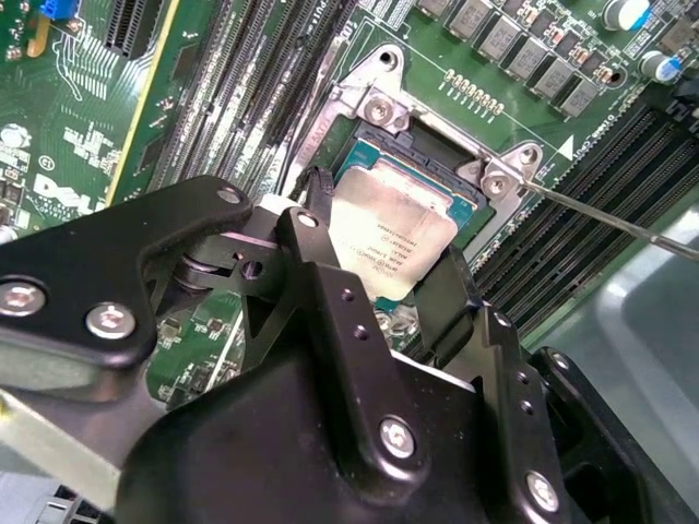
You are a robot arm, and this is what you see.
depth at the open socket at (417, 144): 142 mm
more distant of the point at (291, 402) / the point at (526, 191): the point at (526, 191)
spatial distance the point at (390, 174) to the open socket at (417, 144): 14 mm
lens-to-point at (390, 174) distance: 140 mm
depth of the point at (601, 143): 142 mm
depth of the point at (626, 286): 166 mm
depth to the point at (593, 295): 174 mm
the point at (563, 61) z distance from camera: 125 mm
